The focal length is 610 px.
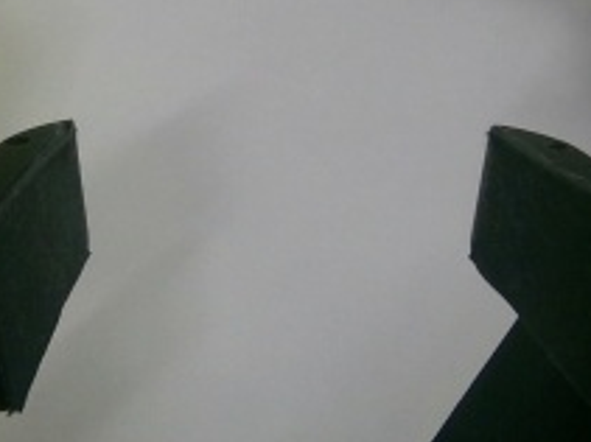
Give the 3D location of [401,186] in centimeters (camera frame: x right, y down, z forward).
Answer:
(3.7, -1.3, 21.9)

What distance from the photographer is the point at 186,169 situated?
182 mm

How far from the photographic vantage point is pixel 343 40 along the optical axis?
0.765 feet

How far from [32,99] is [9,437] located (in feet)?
0.297

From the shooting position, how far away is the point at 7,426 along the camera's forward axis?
137 mm

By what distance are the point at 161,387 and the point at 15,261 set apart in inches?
3.39

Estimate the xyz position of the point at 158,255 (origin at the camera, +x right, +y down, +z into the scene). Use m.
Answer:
(-0.039, 0.010, 0.168)

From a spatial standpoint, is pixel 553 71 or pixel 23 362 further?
pixel 553 71

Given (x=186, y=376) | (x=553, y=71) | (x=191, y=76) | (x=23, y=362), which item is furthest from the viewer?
(x=553, y=71)

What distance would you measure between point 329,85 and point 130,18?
75mm

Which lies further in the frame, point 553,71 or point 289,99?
point 553,71

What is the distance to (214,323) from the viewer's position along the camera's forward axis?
16.9 centimetres

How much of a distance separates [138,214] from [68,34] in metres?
0.062

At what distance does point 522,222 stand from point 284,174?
0.107 meters

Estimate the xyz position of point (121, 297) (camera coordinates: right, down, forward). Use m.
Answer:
(-0.046, 0.020, 0.159)

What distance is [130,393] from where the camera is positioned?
0.152 m

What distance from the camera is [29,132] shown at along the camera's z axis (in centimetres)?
9.6

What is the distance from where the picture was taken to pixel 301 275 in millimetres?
187

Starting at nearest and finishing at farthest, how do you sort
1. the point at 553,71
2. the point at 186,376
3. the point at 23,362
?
the point at 23,362, the point at 186,376, the point at 553,71

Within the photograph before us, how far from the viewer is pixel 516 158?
100 millimetres

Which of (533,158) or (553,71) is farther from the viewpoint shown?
(553,71)

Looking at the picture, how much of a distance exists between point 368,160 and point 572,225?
5.13 inches

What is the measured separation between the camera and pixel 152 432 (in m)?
0.151
